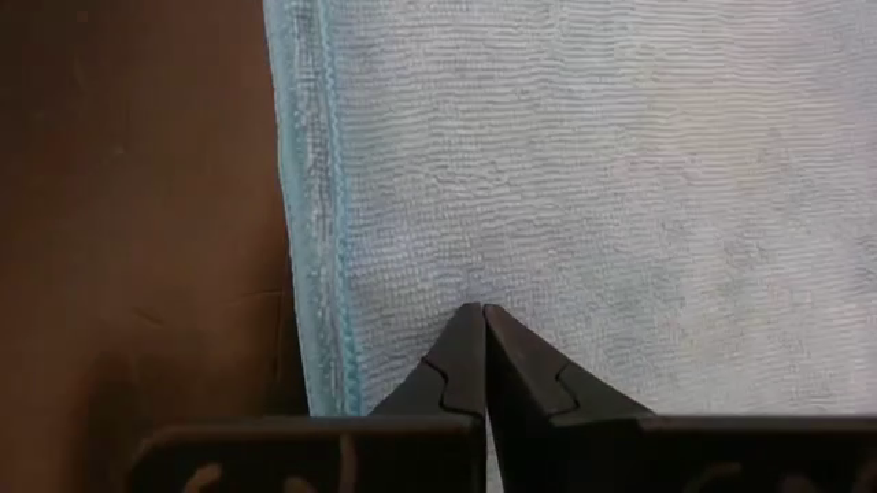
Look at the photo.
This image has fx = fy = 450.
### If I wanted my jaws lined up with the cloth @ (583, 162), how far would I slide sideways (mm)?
29 mm to the right

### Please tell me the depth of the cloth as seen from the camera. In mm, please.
123 mm

